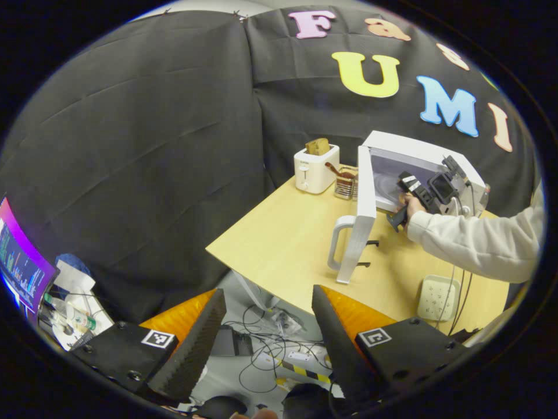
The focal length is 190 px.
> Is the small rack at (343, 184) more than 400 mm from where the picture was taken?
yes
> Check: the white microwave oven at (419, 157) nearer than 730 mm to camera?
yes
> Work out which of the white toaster at (315, 167) and the wooden table at (285, 239) is closer to the camera. Tell me briefly.
The wooden table is closer.
> What's the range from the camera to the surface at (137, 107)? Answer in mm. Tell me briefly.
Depth: 477 mm.
> Which one is closer to the lens, the surface at (351, 293) or the surface at (282, 346), in this image? Tell me briefly.
The surface at (351, 293) is the nearer one.
